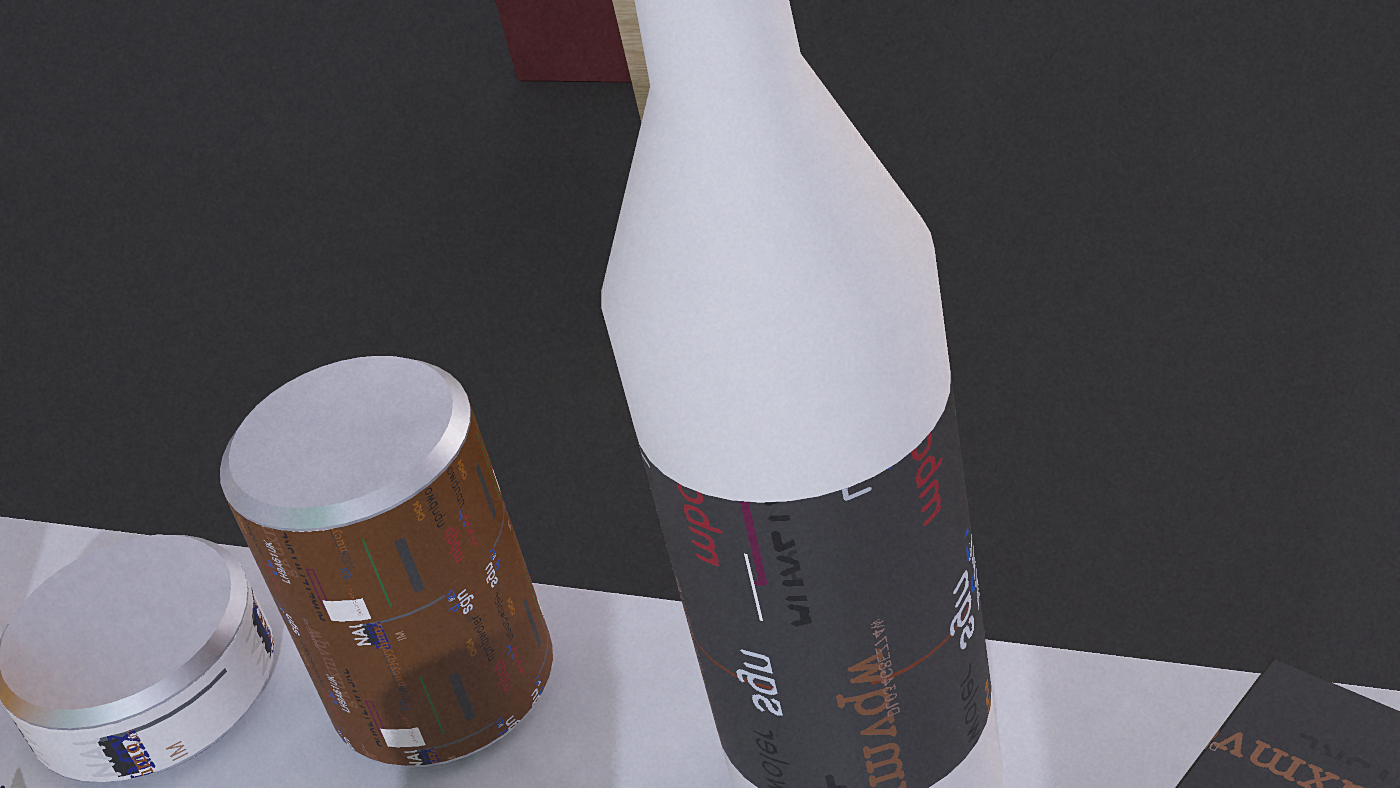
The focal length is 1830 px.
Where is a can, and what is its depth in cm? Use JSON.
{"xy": [135, 658], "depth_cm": 57.7}
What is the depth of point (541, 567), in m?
1.800
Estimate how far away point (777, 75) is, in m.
0.369
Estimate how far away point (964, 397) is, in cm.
187.8
